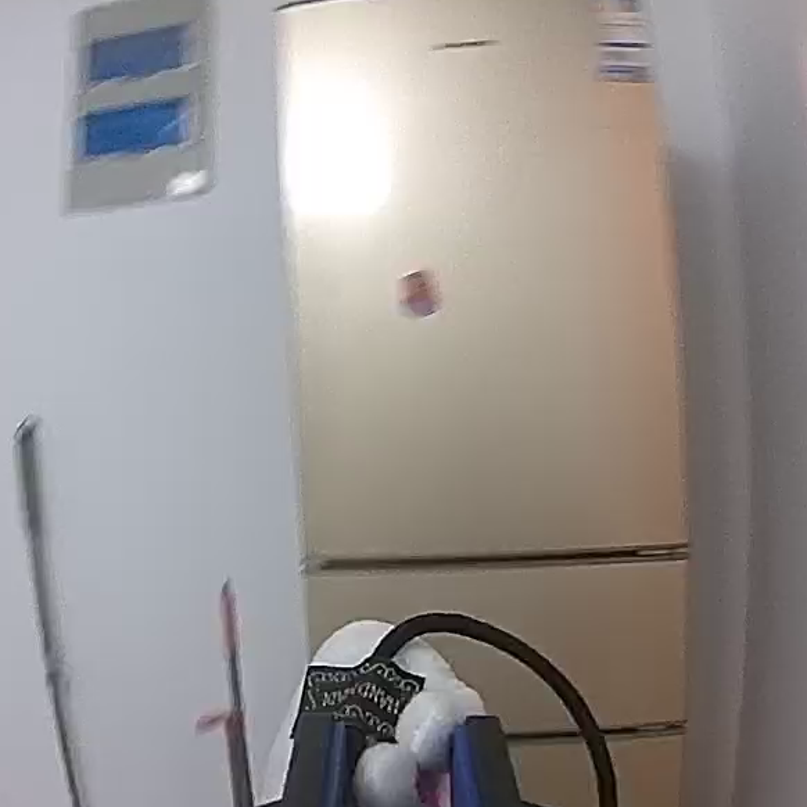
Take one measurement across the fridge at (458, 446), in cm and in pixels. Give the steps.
True span: about 51.3 cm
Opposite edges: (300, 455), (682, 434)
Apparent span = sqrt((682 - 300)^2 + (455 - 434)^2) = 383 px
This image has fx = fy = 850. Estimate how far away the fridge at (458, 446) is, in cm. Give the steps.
Depth = focal length * true span / apparent span = 850 * 51.3 / 383 = 113.9 cm
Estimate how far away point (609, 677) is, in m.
1.119
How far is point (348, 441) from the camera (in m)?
1.134
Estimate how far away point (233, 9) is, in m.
1.595
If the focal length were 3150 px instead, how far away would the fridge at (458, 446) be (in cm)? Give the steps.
Depth = focal length * true span / apparent span = 3150 * 51.3 / 383 = 421.9 cm
